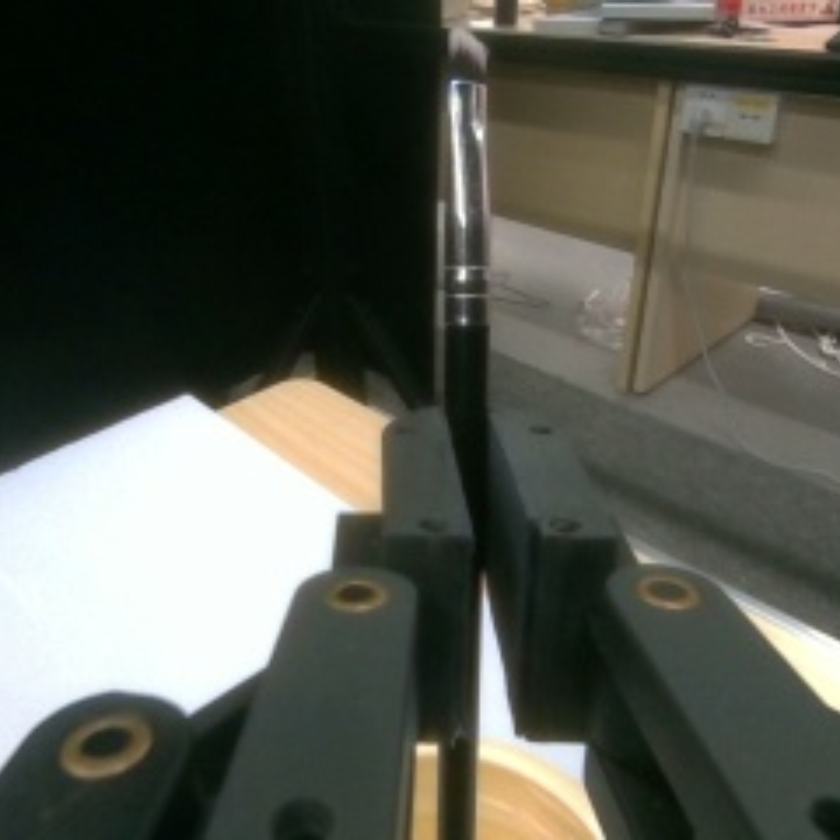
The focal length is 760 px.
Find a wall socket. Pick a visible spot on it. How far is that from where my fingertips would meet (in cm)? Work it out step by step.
Where the fingertips would meet: pixel (453, 478), depth ≈ 11.2 cm
Wall socket: pixel (726, 113), depth ≈ 144.7 cm
Forward = object depth - fingertip depth = 144.7 - 11.2 = 133.5 cm
Right of the fingertips ≈ 63.1 cm
Down from the fingertips ≈ -60.0 cm
Distance = √(forward² + right² + down²) = √(133.5² + 63.1² + (-60.0)²) = 159.4 cm
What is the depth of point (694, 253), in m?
1.659
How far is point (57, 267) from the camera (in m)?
0.942
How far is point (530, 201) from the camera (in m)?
1.880
